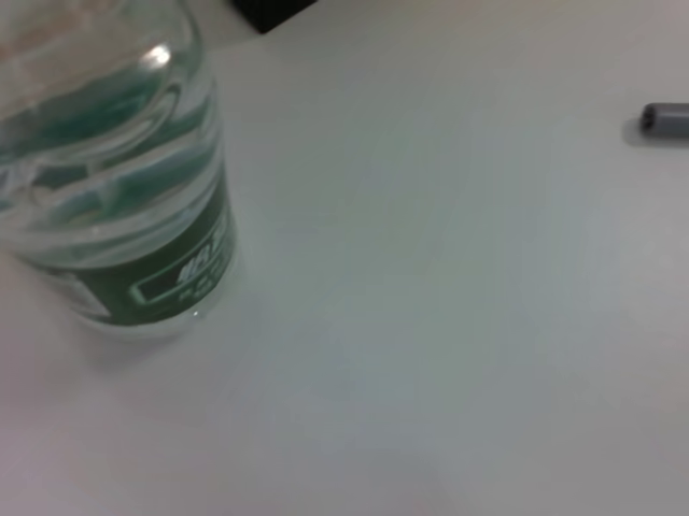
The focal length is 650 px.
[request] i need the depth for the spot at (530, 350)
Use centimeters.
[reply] 22.7 cm.
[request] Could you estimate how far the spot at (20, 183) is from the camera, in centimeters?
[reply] 12.5 cm.
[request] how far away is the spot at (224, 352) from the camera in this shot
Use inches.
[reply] 8.6 in.
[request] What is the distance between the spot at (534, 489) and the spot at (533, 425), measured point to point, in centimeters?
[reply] 2.0 cm.
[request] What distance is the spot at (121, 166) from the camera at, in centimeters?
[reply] 12.7 cm.
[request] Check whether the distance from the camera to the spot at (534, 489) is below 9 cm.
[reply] No.
